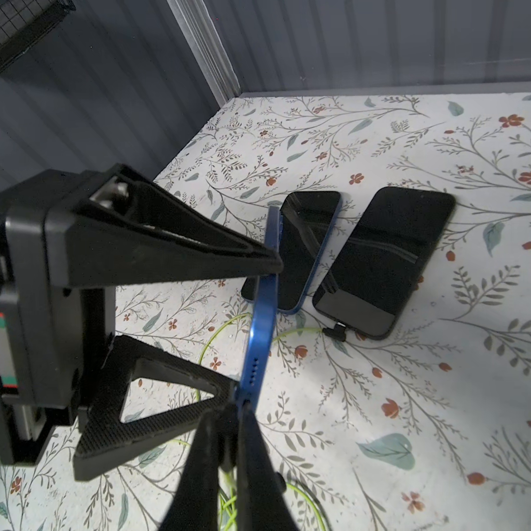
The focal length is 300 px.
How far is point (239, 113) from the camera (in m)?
0.58
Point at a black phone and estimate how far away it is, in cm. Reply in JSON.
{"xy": [361, 295], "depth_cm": 26.1}
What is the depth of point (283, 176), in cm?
41.3
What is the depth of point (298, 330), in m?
0.28
